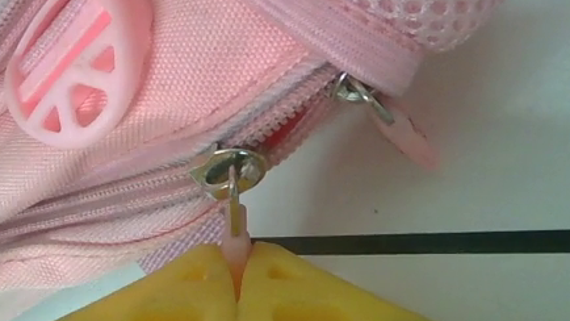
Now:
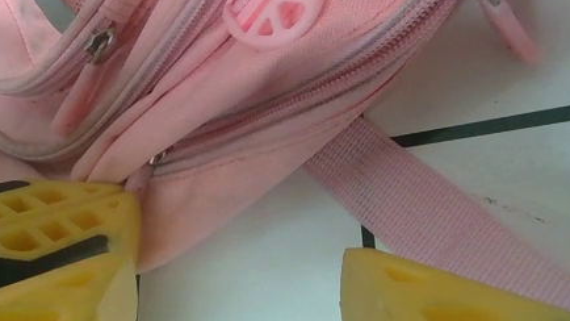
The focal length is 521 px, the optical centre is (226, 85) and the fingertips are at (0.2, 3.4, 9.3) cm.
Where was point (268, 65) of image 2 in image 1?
[65, 164]
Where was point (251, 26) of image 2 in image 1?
[34, 111]
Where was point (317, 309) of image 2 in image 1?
out of view
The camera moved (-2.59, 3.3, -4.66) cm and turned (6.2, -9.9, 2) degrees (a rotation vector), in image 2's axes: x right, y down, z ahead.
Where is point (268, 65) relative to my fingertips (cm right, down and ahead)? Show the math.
Match in image 1: (65, 164)
Lens distortion: small
Corrected for the turn = (65, 164) rotated by (-6.2, 9.9, -2) degrees = (161, 223)
Shift in y = 223 - 65 = 158 px
Pixels from centre = 223 - 85 = 138 px
Depth = (focal length × move down - pixels from centre × move ahead) / shift = (521 × 3.3 - 138 × (-4.66)) / 158 = (1719.3 - (-643.08)) / 158 = 2362.38 / 158 = 15.0 cm
Right of the camera = (x - centre x) × depth / focal length = (268 - 226) × 15.0 / 521 = 1.2 cm
Down from the camera = (y - centre y) × depth / focal length = (65 - 85) × 15.0 / 521 = -0.6 cm
Offset = (right, down, depth) - fingertips = (1.2, -0.6, 15.0) - (0.2, 3.4, 9.3) = (1.0, -4.0, 5.7) cm
If I closed now, would that point be between the fingertips? no
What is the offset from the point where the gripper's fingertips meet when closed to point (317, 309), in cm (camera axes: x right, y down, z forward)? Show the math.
Match in image 1: out of view, so can't triangulate
Depth by eye ≈ 15.8 cm
Right of the camera = (x - centre x) × depth / focal length = (317 - 226) × 15.8 / 521 = 2.8 cm
Down from the camera = (y - centre y) × depth / focal length = (309 - 85) × 15.8 / 521 = 6.8 cm
Offset = (right, down, depth) - fingertips = (2.8, 6.8, 15.8) - (0.2, 3.4, 9.3) = (2.6, 3.4, 6.5) cm
If I closed now, would that point be between the fingertips? no
